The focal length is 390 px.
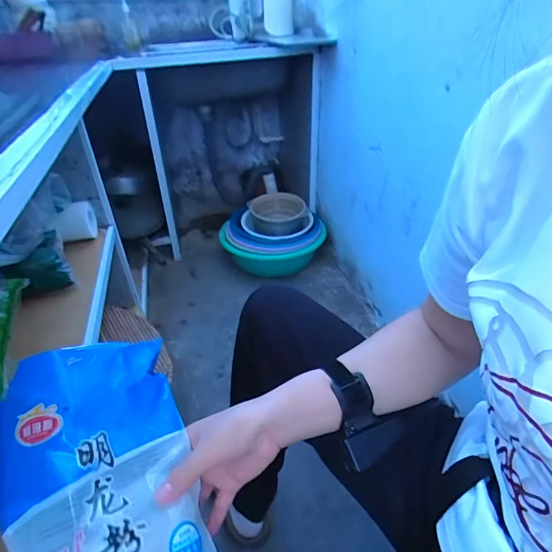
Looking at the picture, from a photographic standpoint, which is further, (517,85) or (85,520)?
(85,520)

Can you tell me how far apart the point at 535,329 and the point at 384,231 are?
3.291ft

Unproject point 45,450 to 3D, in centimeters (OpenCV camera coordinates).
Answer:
(-17.3, 13.1, 29.5)

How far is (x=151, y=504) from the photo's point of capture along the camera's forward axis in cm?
32.0

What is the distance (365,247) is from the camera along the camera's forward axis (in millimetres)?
1252

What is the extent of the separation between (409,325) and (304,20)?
133.9 centimetres

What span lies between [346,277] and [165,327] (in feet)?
2.225

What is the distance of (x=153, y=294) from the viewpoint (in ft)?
4.727

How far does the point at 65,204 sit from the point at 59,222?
0.042 metres

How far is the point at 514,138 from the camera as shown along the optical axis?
0.213 metres

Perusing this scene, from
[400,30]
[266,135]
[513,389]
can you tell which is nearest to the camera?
[513,389]

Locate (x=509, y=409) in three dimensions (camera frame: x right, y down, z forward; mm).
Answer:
(124, 71, 208)

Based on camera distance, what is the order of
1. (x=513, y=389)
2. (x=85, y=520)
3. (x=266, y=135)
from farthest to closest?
(x=266, y=135), (x=85, y=520), (x=513, y=389)

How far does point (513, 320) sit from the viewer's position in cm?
20.1

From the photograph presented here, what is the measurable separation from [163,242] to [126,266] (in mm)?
577

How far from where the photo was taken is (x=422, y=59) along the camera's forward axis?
104.2 cm

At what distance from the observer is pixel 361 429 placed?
0.383 metres

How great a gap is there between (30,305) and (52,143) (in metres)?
0.309

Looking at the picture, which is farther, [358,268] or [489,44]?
[358,268]

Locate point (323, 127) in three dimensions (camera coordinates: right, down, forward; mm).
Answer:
(156, -486, 1288)

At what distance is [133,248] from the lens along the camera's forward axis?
151.3cm

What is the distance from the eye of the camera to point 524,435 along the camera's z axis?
7.80 inches
